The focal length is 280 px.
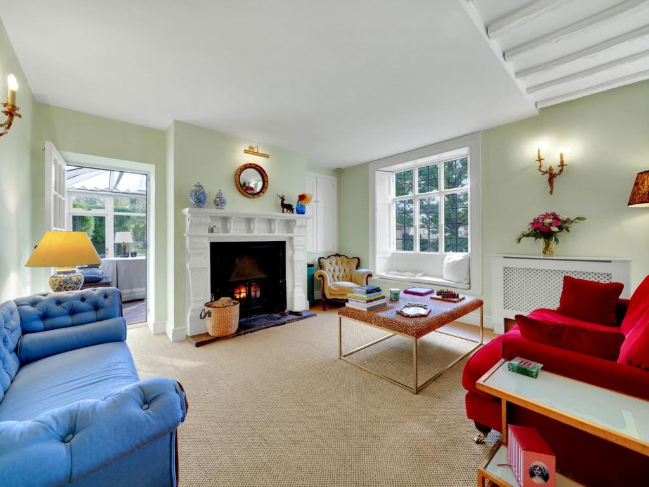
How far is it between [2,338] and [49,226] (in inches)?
64.0

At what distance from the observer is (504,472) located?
1.13 meters

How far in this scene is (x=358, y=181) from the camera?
17.5ft

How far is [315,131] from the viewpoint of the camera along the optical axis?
369 centimetres

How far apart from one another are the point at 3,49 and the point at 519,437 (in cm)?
365

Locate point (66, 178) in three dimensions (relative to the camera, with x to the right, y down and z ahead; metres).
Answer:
(-2.93, -0.74, 3.21)

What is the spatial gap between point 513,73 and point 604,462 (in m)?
2.85

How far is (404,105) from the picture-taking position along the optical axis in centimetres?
299

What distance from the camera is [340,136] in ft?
12.6

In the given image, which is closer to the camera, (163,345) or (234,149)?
(163,345)

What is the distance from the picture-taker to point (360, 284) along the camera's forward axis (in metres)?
4.77

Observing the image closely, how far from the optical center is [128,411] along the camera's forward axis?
792 millimetres

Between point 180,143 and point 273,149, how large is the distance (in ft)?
4.25

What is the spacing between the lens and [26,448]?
0.64 meters

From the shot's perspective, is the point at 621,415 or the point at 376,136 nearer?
the point at 621,415

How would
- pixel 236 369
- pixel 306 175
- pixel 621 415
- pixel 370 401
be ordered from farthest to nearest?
pixel 306 175 → pixel 236 369 → pixel 370 401 → pixel 621 415

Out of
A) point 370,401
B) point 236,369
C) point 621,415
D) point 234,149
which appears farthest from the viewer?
point 234,149

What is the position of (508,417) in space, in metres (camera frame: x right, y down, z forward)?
(0.91, 0.86, 1.40)

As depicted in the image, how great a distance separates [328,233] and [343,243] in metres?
0.36

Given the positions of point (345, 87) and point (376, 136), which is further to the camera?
point (376, 136)

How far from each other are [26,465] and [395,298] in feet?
8.67

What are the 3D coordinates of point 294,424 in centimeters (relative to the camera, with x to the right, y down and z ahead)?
(-19, 114, 178)

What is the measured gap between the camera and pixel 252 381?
233cm
